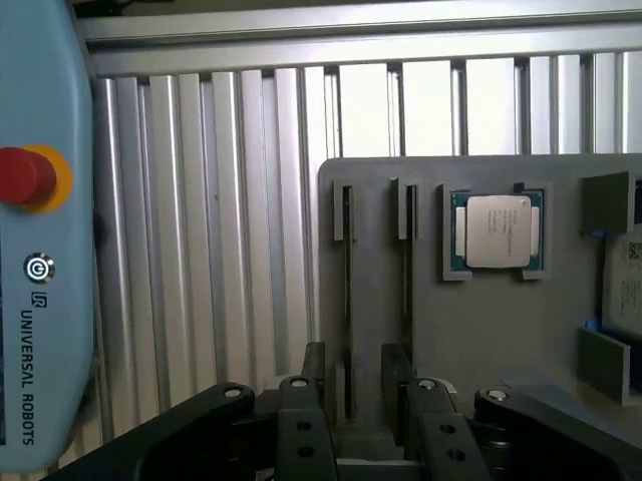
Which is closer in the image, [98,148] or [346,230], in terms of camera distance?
[346,230]

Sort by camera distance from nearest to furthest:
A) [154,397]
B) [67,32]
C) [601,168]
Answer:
[67,32], [601,168], [154,397]

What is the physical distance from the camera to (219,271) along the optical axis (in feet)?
0.843

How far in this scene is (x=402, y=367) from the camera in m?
0.128

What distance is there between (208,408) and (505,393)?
0.077m

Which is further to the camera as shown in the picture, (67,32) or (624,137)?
(624,137)

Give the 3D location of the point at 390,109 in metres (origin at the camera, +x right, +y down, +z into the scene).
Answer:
(0.045, -0.086, 0.249)

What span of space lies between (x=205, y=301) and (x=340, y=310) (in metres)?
0.088

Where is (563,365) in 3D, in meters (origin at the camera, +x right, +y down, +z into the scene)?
(0.153, 0.076, 0.246)

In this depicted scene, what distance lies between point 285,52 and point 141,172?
12.0cm

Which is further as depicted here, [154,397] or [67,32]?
[154,397]

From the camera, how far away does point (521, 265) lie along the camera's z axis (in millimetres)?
230

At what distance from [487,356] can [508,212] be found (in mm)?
91

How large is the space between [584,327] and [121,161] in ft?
1.025

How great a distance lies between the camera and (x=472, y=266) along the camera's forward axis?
0.231 meters

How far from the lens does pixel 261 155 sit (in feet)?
0.825

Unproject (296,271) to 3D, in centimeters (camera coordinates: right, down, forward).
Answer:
(-1.5, 1.7, 25.3)

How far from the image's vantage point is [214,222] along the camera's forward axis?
25.7 centimetres

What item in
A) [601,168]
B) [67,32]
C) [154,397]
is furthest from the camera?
[154,397]

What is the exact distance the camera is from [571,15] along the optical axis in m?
0.241

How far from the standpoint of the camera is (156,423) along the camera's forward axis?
87 millimetres

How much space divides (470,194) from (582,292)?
95 millimetres

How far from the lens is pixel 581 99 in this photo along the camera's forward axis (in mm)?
247
